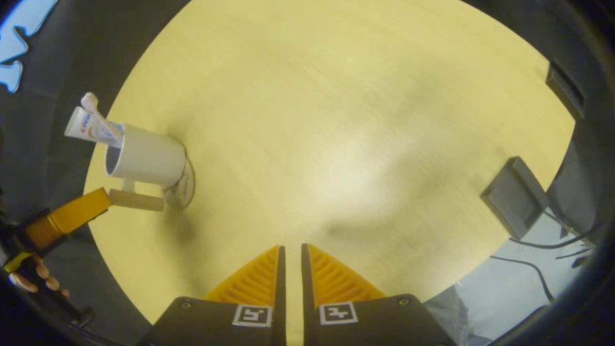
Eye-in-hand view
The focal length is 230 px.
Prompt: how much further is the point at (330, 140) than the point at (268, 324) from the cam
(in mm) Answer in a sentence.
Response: The point at (330, 140) sits 186 mm further back.

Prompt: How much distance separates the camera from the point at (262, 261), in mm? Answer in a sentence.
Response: That's 122 mm.

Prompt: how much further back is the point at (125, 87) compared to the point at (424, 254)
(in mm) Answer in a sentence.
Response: Depth difference is 251 mm.

